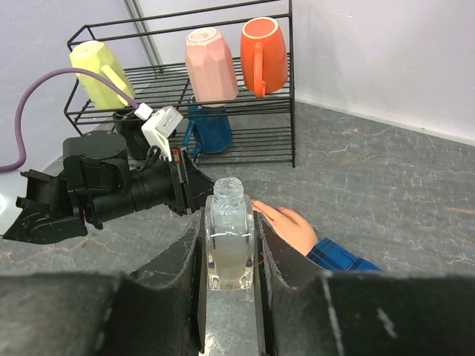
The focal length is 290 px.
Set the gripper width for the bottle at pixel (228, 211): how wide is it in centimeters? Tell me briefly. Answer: Just about 1.9 cm.
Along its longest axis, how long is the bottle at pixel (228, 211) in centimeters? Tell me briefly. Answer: About 4.8 cm, I think.
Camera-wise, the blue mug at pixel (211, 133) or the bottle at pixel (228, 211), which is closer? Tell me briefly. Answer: Going with the bottle.
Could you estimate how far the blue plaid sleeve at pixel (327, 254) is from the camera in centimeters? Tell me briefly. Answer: About 40.9 cm from the camera.
